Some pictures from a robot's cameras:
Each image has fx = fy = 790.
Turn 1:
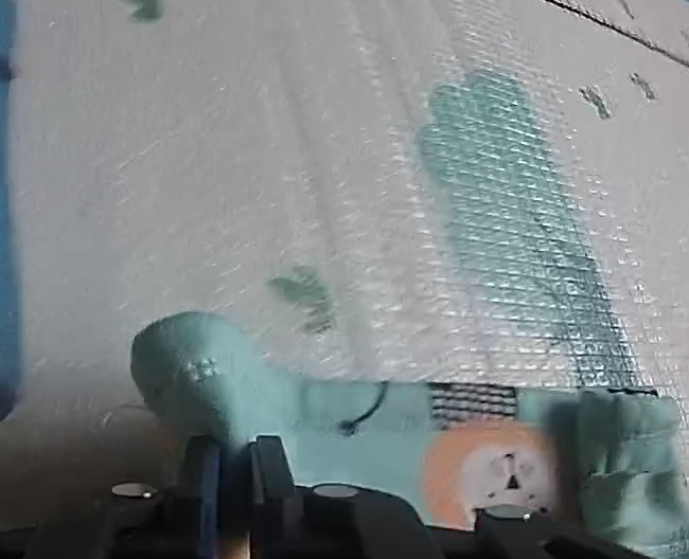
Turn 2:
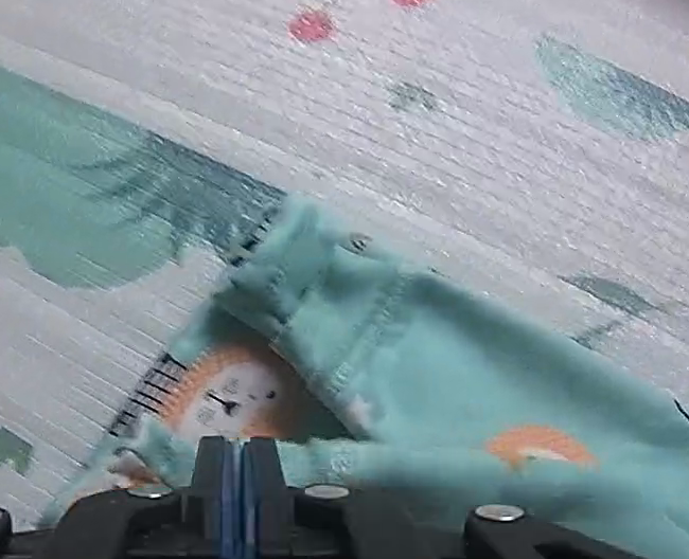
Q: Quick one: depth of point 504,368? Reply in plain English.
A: The distance from the camera to point 504,368 is 31 centimeters.
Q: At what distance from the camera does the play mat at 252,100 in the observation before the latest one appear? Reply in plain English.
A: The photo places the play mat at 252,100 in the observation before the latest one at a depth of 30 centimeters.
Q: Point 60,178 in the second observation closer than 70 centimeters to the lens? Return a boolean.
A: true
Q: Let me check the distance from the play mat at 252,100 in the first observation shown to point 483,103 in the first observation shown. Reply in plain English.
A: The vector from the play mat at 252,100 in the first observation shown to point 483,103 in the first observation shown has a length of 14 centimeters.
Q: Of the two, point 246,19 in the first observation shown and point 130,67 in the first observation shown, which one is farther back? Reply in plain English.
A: Of point 246,19 in the first observation shown and point 130,67 in the first observation shown, the one sitting further away is point 246,19 in the first observation shown.
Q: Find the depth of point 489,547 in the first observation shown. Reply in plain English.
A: The distance from the camera to point 489,547 in the first observation shown comes out to 9 centimeters.
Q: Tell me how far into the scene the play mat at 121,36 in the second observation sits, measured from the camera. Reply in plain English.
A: In camera coordinates, the play mat at 121,36 in the second observation has a depth of 40 centimeters.
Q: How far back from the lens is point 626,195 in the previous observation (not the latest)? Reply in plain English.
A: The distance from the camera to point 626,195 in the previous observation (not the latest) is 42 centimeters.
